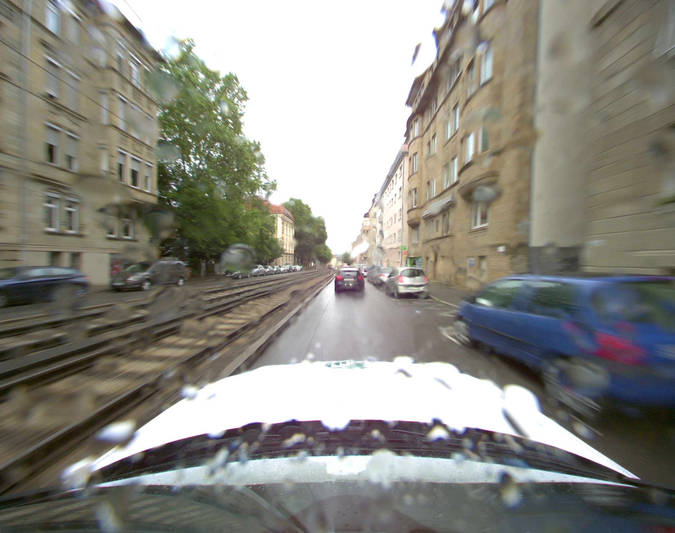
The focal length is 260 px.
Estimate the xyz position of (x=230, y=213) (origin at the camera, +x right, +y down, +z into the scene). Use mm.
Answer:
(-13937, -6913, 33554)

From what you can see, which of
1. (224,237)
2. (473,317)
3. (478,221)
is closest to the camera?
(473,317)

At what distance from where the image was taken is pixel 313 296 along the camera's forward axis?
11.8 m

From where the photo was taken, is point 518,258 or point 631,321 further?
point 518,258

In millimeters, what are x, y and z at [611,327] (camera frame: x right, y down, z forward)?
(2582, 561, 2349)

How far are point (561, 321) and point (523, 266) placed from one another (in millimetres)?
8943

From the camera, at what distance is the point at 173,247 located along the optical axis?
25.8 m

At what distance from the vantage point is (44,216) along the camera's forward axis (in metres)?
13.9

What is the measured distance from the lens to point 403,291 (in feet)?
38.7

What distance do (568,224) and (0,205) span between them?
2520 centimetres

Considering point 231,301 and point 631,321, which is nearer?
point 631,321

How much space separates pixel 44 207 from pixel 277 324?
16661mm

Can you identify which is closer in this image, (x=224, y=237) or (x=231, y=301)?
(x=231, y=301)

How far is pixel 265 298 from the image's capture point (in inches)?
468

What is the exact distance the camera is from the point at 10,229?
12638 millimetres

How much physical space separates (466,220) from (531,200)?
4289mm

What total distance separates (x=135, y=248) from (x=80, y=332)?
16996mm

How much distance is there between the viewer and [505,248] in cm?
1061

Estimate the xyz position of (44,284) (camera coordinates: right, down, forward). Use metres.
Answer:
(-11.21, 0.66, 10.03)

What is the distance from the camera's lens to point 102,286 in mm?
16090

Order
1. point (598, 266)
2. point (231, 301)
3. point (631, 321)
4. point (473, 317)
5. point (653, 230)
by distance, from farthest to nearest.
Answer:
point (231, 301), point (598, 266), point (653, 230), point (473, 317), point (631, 321)

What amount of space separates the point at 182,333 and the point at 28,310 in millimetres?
6884

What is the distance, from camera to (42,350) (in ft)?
15.0
